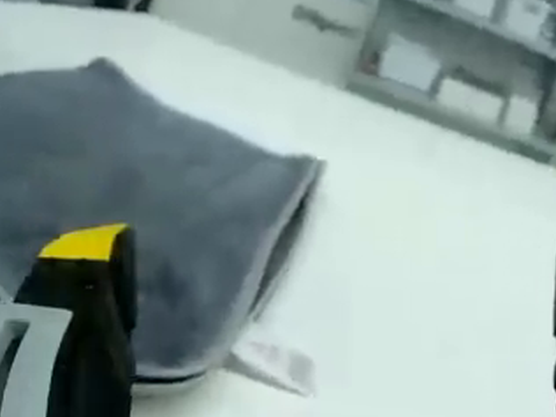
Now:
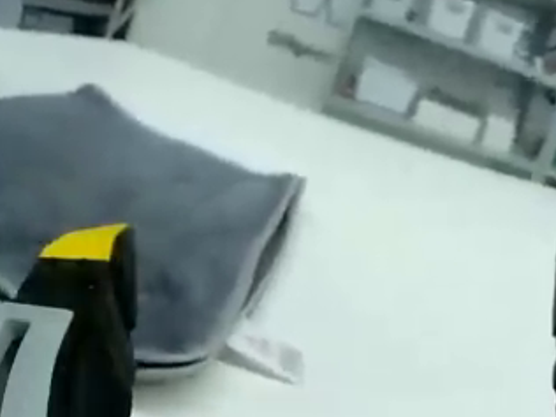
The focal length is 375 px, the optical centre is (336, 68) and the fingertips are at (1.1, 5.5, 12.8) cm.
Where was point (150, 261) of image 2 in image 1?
[153, 255]
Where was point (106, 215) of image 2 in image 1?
[113, 200]
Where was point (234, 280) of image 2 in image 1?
[242, 282]
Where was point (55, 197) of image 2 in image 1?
[55, 183]
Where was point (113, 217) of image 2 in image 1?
[120, 204]
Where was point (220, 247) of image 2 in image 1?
[233, 236]
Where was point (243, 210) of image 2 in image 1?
[259, 193]
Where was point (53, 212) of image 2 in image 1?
[51, 199]
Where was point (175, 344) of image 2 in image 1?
[173, 358]
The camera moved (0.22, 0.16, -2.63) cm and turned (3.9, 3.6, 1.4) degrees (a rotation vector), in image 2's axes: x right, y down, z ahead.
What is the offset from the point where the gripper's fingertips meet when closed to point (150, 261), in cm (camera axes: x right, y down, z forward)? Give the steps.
In image 1: (153, 255)
Lens distortion: too large to triangulate
Depth by eye ≈ 20.1 cm
Right of the camera ≈ -12.3 cm
Down from the camera ≈ 12.7 cm
From the fingertips = (right, down, depth) − fingertips = (-12.3, 12.7, 20.1) − (1.1, 5.5, 12.8) = (-13.4, 7.2, 7.3) cm
If I closed now, would that point be between the fingertips? no
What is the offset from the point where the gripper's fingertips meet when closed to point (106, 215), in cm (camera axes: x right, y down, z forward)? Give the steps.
In image 1: (113, 200)
Lens distortion: too large to triangulate
Depth by eye ≈ 22.8 cm
Right of the camera ≈ -17.4 cm
Down from the camera ≈ 11.1 cm
From the fingertips = (right, down, depth) − fingertips = (-17.4, 11.1, 22.8) − (1.1, 5.5, 12.8) = (-18.5, 5.6, 10.0) cm
If I closed now, would that point be between the fingertips? no
